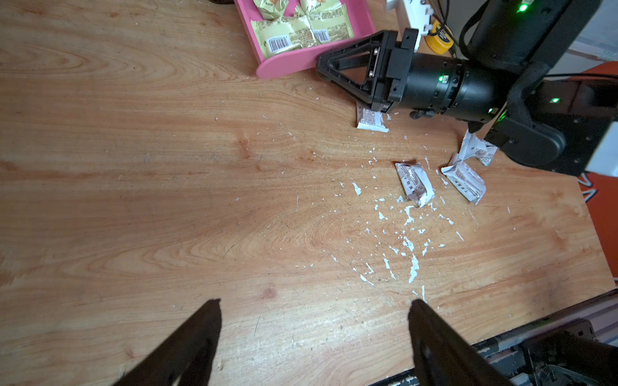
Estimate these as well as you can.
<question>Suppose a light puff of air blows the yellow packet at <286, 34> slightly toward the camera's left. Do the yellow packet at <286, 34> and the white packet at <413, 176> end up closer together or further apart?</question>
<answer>further apart</answer>
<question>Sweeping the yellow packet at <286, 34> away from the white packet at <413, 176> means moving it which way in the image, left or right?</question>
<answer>left</answer>
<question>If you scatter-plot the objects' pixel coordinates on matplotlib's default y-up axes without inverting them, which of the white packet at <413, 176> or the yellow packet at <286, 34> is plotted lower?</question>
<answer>the yellow packet</answer>
